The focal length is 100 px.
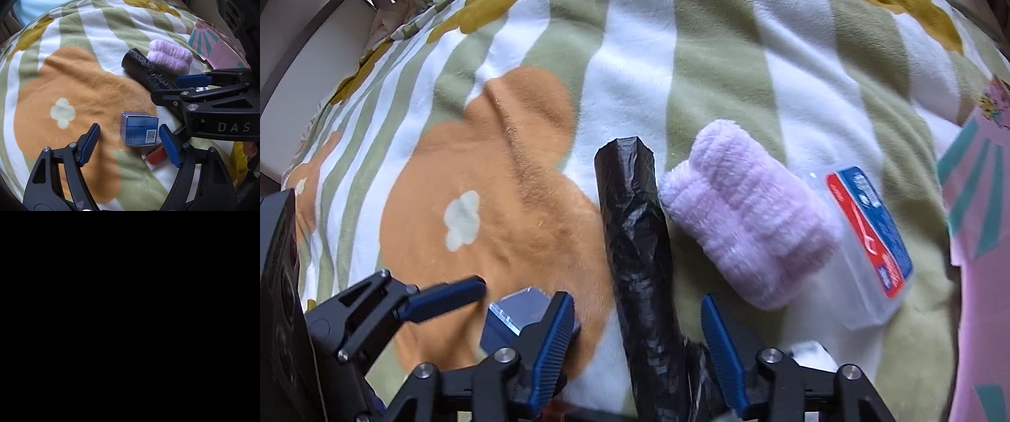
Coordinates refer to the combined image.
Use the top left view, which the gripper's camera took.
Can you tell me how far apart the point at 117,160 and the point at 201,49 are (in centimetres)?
33.1

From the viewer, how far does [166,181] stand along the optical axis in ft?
0.31

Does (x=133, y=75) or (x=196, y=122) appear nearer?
(x=196, y=122)

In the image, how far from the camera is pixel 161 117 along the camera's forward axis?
0.14 metres

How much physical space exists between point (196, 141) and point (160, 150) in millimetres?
72

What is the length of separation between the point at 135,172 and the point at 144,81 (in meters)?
0.13

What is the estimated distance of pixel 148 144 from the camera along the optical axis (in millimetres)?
104

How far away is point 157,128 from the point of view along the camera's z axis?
10.6 cm

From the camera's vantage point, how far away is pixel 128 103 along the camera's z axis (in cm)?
14.0

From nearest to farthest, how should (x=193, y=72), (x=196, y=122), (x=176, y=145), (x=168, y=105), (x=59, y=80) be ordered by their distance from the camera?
1. (x=196, y=122)
2. (x=176, y=145)
3. (x=168, y=105)
4. (x=59, y=80)
5. (x=193, y=72)

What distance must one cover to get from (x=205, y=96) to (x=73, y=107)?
0.15 metres

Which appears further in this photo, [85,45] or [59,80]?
[85,45]

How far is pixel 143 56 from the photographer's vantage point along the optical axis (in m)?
0.14

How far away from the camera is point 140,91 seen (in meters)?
0.15

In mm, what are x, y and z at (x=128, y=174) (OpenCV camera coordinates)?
(-2, 95, 101)

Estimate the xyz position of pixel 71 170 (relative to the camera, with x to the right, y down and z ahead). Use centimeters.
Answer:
(-3.9, 4.7, 4.5)

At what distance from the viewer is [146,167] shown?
109 mm

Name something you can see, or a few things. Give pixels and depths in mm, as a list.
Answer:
- small blue box (140, 130): 101 mm
